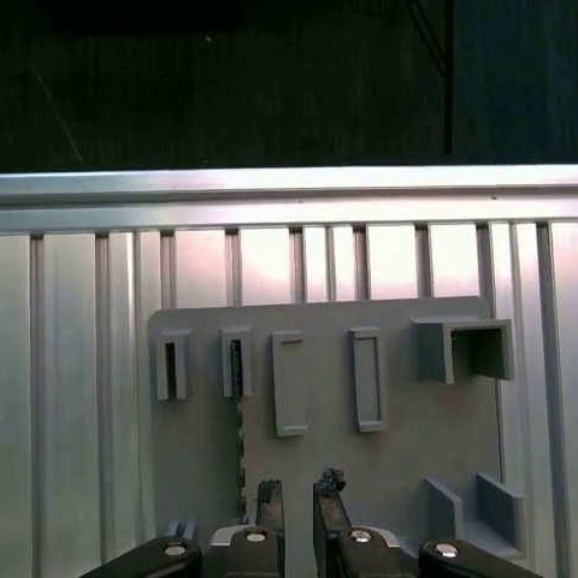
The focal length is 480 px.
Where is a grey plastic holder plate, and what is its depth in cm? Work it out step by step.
Position in the image: (335, 391)
Edge pixels: (154, 446), (498, 431)
Size in pixels = sqrt((498 - 154)^2 + (446 - 431)^2) = 344 px
True size ≈ 20.7 cm
Distance from the camera = focal length * true size / size in pixels = 480 * 20.7 / 344 = 28.9 cm
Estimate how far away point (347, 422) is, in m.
0.28
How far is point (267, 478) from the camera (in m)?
0.28
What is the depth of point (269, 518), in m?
0.13
